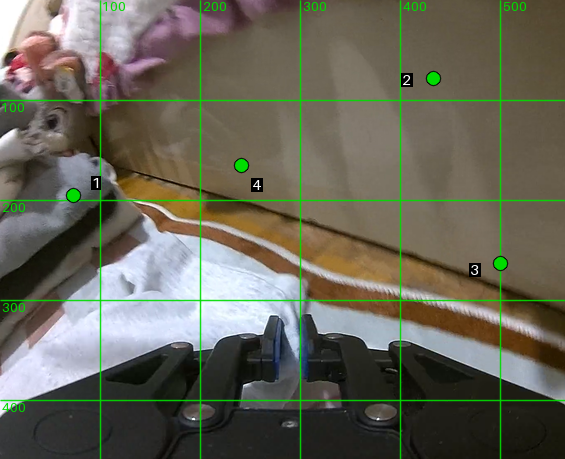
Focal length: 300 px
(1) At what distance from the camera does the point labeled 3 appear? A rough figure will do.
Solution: 16cm
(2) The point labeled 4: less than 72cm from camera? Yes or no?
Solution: yes
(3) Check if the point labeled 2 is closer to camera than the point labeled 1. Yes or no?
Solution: yes
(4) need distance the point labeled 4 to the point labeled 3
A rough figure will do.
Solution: 25cm
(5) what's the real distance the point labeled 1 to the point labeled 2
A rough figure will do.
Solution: 35cm
